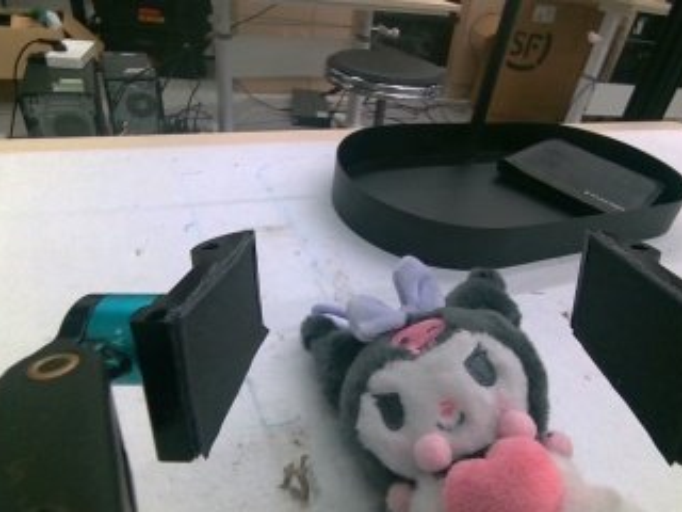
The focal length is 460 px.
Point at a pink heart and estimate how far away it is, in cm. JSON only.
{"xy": [504, 483], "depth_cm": 10.2}
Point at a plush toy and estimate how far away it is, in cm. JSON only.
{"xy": [431, 372], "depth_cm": 12.8}
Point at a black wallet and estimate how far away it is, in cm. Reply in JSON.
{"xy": [557, 169], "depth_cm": 38.7}
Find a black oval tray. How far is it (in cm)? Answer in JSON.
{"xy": [425, 201], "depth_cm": 33.6}
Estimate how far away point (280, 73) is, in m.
1.777
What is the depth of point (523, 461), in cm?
10.7
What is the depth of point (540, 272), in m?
0.284
